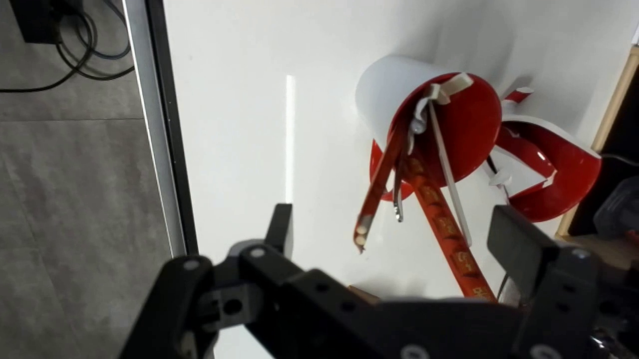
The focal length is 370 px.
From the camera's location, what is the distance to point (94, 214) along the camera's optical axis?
1.325 m

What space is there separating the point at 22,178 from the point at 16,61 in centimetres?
39.1

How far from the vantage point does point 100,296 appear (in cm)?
151.3

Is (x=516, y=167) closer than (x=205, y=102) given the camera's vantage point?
Yes

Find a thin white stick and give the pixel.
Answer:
[456,197]

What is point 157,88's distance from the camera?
370 millimetres

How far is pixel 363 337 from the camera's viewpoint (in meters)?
0.072

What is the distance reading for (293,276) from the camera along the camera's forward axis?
9.8 cm

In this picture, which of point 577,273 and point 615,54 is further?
point 615,54

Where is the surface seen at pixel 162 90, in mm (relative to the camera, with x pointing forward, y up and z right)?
(374, 93, -162)

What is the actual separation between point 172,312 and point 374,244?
38.5 cm

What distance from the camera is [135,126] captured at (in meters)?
1.205

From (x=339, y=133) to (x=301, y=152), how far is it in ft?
0.142

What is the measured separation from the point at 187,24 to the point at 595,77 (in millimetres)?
422

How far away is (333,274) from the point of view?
46.9 cm

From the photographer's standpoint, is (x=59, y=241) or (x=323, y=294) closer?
(x=323, y=294)

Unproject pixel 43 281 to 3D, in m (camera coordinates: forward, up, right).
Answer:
(1.419, -0.392, -1.077)

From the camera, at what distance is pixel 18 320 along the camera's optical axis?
1487 mm
